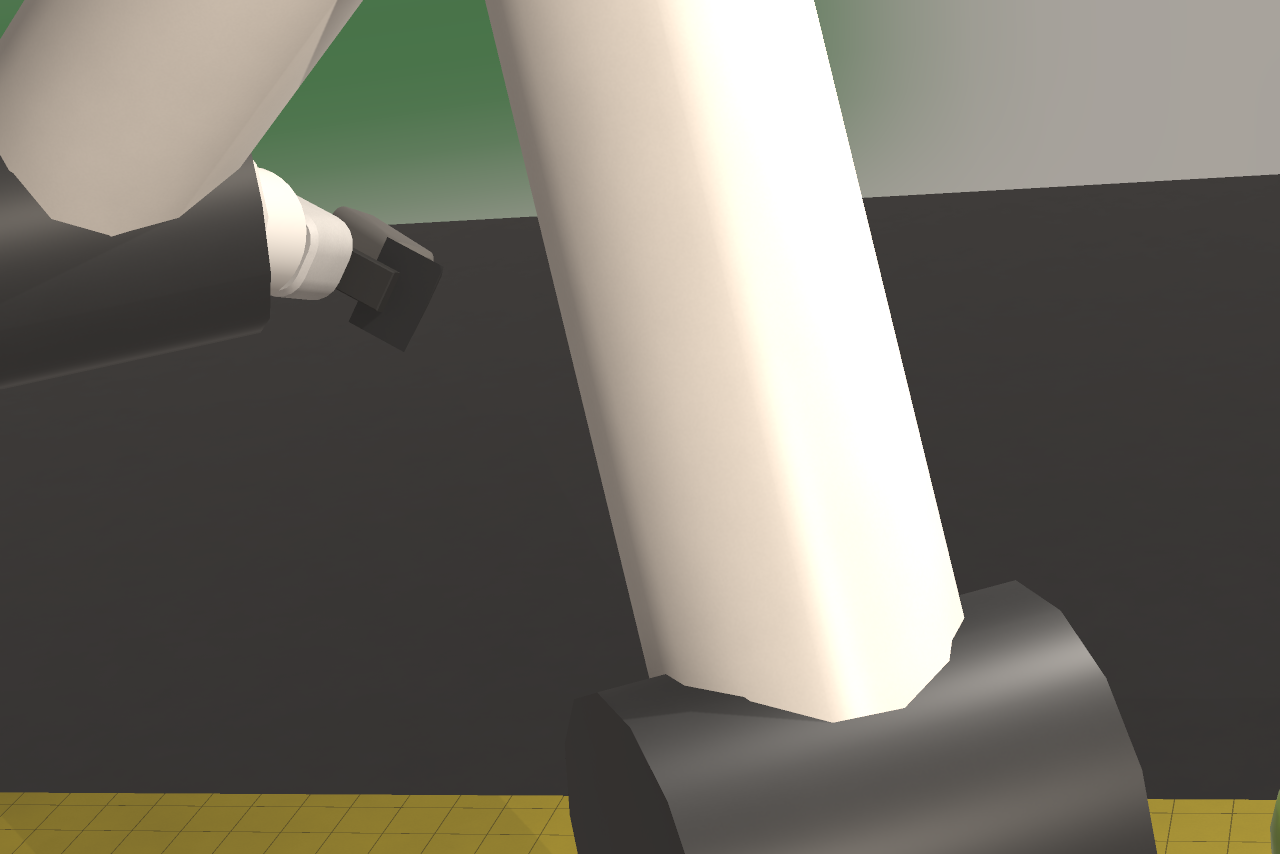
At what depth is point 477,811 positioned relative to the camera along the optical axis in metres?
1.161

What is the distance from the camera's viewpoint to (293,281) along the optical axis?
984 millimetres

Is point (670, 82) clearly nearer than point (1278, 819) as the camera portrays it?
Yes

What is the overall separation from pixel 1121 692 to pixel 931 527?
263.6cm

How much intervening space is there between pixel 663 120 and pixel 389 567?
3.323m

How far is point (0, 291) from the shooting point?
2.675ft

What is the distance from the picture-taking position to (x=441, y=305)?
5.229 meters

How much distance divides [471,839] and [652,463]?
51.1cm

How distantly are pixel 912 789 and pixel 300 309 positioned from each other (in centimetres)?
475.5

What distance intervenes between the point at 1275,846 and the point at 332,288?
393mm

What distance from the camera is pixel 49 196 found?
0.810 meters

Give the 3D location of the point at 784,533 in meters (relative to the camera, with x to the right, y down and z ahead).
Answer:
(0.034, 0.025, 0.648)

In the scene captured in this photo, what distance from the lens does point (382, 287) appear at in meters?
1.007

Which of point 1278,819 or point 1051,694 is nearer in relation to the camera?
point 1051,694

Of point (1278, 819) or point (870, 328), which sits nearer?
point (870, 328)

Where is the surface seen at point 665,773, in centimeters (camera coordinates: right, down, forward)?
(0.6, 8.0, 63.4)

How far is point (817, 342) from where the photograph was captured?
0.653 metres

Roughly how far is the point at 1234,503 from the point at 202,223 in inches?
121.67

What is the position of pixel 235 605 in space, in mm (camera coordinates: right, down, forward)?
(-571, 252, 3875)

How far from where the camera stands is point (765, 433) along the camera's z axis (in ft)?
2.126

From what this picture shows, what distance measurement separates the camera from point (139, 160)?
0.798 m
